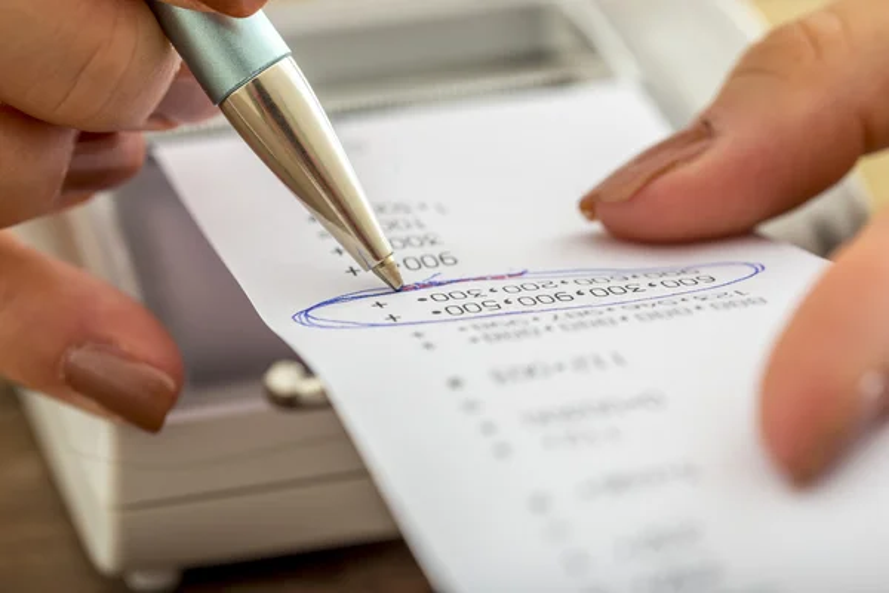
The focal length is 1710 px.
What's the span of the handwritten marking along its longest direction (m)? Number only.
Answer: 0.045
